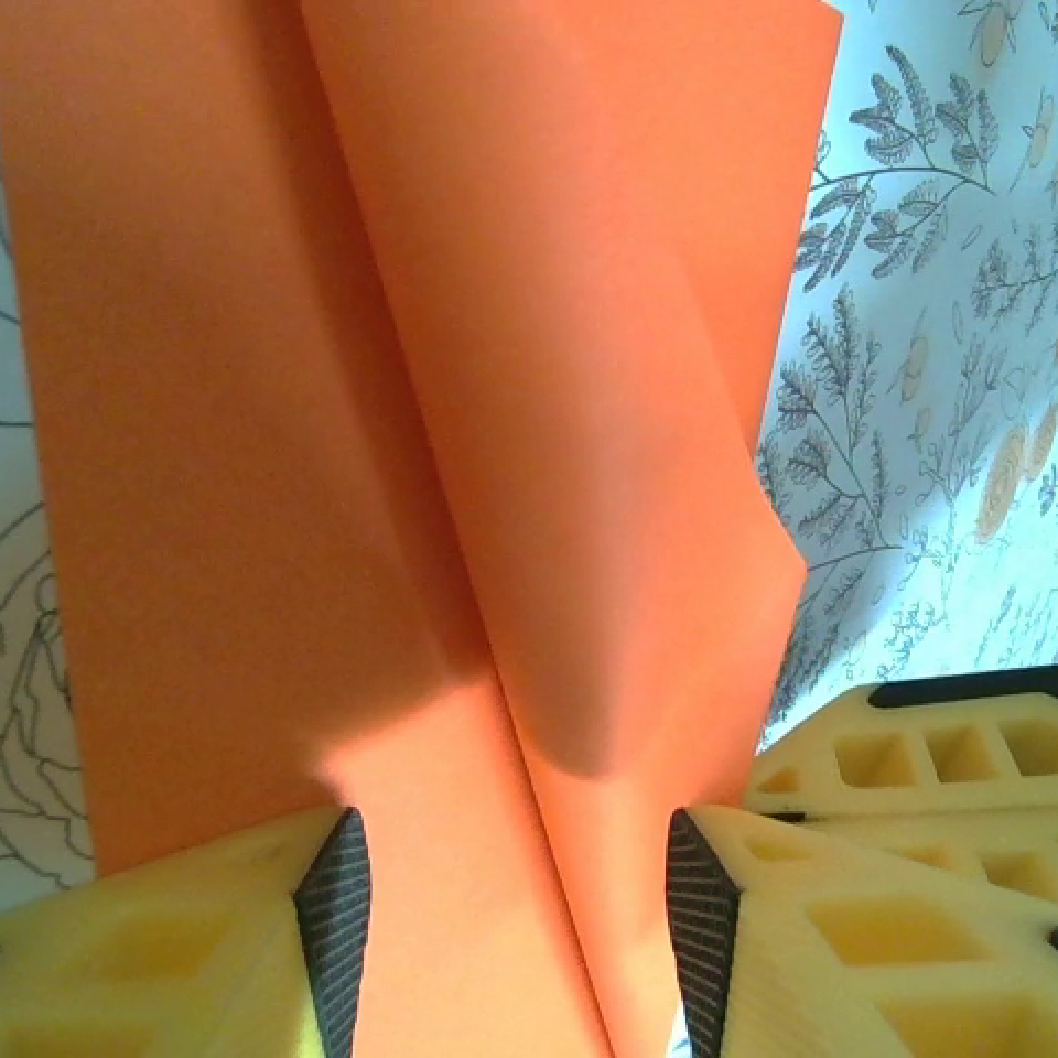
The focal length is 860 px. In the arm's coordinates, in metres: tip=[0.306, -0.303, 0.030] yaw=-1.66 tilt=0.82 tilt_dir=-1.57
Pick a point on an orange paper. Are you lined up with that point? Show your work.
Orange paper: pixel (400, 307)
Where the gripper would land, going straight down: (431, 787)
Error right in the image ≈ -0.003 m
Error up in the image ≈ 0.057 m
Image right, in the arm's axes = (cos(yaw), sin(yaw)) = (cos(-1.66), sin(-1.66)) = (-0.089, -0.996)
Image up, in the arm's axes = (-sin(yaw), cos(yaw)) = (0.996, -0.089)
Move = error right * image right + error up * image up = -0.003 * (-0.089, -0.996) + 0.057 * (0.996, -0.089) = (0.057, -0.002) m
New position = tip + move = (0.306, -0.303) + (0.057, -0.002) = (0.363, -0.305) m
Length of the move = sqrt(0.057^2 + (-0.002)^2) = 0.057 m
Lined up (within 0.02 m)? 0.057 >= 0.02, so no
